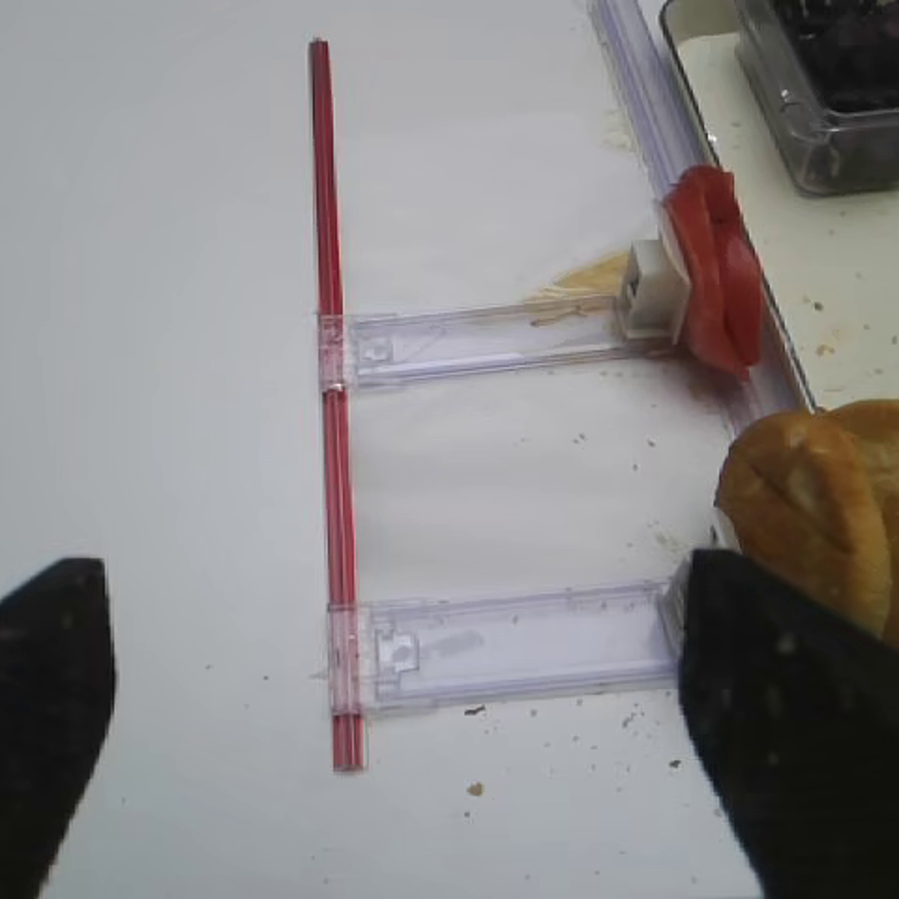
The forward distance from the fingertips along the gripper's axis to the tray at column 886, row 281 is 29.2 cm.
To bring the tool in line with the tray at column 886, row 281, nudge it right.
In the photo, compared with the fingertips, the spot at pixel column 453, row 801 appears lower.
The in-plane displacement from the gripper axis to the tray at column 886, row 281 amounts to 21.9 cm to the right and 2.7 cm down.
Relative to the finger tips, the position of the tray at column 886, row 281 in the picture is higher.
